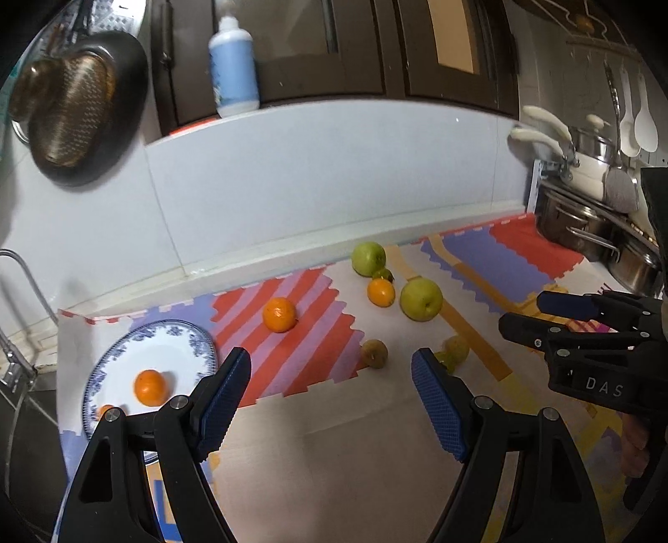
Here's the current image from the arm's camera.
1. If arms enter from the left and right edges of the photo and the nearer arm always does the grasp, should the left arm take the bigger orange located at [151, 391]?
yes
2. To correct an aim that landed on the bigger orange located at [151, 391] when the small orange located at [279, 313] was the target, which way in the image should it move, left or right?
right
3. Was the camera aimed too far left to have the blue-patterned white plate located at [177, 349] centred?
no
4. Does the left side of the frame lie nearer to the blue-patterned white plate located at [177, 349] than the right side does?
yes
